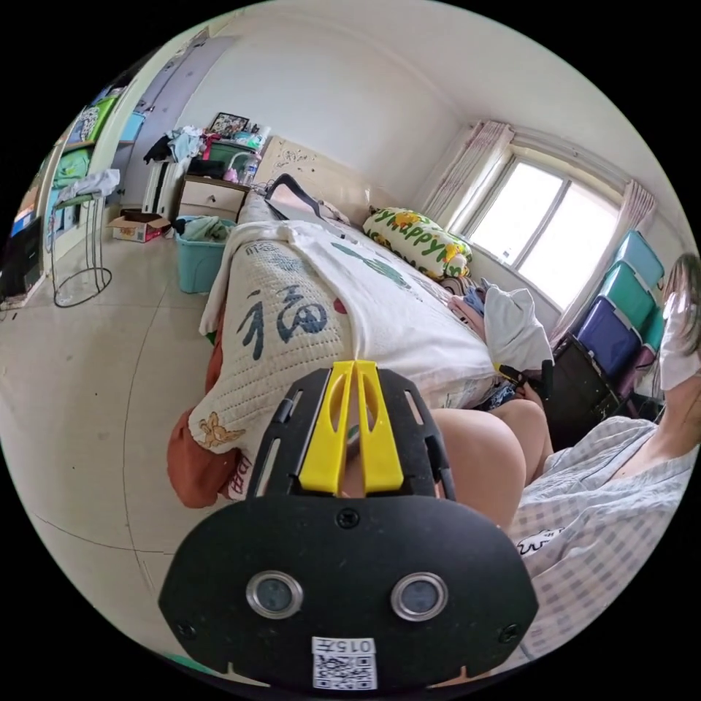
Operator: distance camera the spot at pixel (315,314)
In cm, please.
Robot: Maybe 18.9 cm.
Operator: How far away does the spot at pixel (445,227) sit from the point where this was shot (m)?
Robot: About 1.782 m.
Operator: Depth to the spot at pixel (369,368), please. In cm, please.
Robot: 11.5 cm or so.
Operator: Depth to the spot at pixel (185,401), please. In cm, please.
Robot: Looks like 45.9 cm.
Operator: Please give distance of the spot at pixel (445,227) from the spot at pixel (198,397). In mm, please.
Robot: They're about 2446 mm apart.
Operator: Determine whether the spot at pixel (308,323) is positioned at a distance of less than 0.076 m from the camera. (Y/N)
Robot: N
